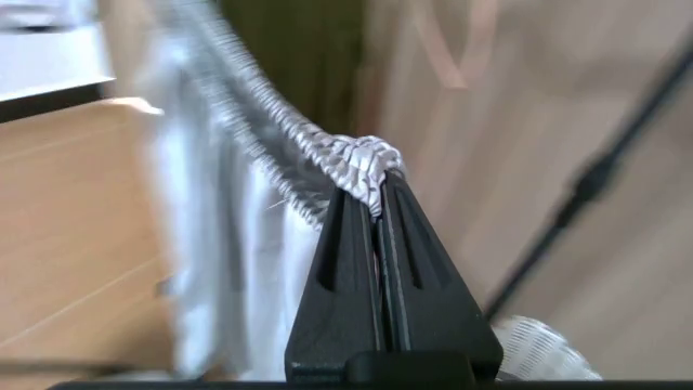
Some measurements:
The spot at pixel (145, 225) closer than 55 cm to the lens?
no
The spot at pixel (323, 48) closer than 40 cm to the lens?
no
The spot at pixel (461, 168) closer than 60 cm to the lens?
no
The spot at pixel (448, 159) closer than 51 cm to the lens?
no
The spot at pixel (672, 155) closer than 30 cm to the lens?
no
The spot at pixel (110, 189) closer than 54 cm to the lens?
no
